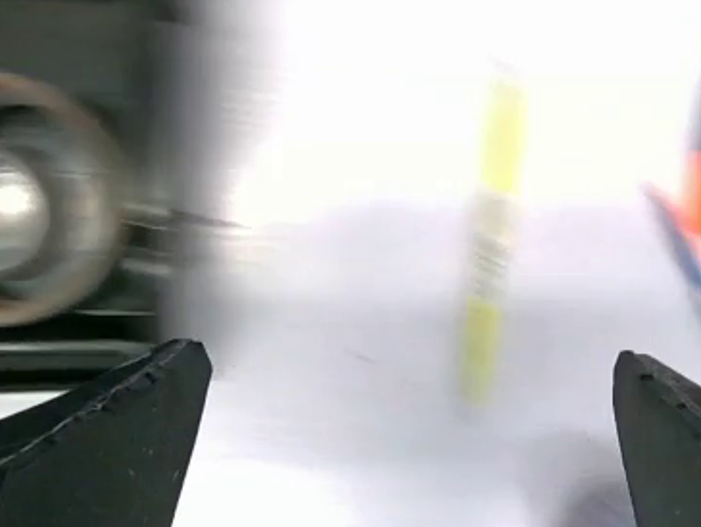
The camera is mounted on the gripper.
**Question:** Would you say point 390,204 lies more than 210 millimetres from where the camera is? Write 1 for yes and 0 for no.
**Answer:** 1

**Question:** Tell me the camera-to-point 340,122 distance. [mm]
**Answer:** 317

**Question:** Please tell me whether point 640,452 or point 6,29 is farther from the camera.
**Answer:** point 6,29

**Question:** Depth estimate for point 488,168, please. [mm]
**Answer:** 322

